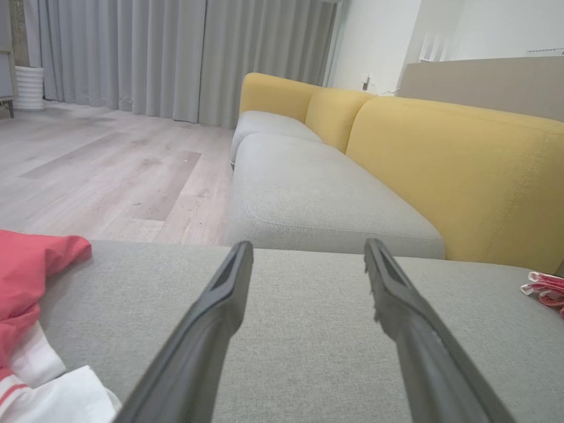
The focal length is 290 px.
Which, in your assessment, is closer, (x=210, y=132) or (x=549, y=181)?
(x=549, y=181)

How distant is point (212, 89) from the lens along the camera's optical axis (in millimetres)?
3576

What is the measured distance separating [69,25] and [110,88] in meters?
0.687

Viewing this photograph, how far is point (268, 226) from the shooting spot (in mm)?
651

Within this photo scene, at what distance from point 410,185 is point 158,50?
11.174 ft

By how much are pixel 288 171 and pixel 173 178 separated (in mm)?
1059

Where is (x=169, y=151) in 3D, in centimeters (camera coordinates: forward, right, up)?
(230.6, -86.3, 46.3)

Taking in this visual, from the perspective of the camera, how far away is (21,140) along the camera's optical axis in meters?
1.934

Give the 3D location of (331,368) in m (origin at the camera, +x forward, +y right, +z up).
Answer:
(0.257, 0.046, -0.146)

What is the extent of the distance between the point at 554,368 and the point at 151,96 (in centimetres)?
400.0

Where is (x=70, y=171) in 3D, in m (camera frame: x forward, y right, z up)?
(1.592, -1.118, 0.212)

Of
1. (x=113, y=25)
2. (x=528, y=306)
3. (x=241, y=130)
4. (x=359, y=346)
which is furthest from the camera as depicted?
(x=113, y=25)

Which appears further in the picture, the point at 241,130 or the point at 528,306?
the point at 241,130

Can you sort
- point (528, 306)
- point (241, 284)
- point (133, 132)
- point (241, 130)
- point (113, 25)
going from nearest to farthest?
1. point (241, 284)
2. point (528, 306)
3. point (241, 130)
4. point (133, 132)
5. point (113, 25)

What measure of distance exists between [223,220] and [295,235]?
792 mm

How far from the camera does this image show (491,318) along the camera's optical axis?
1.187 feet

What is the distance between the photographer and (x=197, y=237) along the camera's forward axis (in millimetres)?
1198

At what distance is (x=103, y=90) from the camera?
135.08 inches

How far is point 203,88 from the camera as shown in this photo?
3.556 m

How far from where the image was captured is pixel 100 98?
345.8 cm

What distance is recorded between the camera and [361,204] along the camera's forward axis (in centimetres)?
77.2

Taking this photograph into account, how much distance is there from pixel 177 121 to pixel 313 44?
6.141 ft

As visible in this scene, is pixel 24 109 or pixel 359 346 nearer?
pixel 359 346
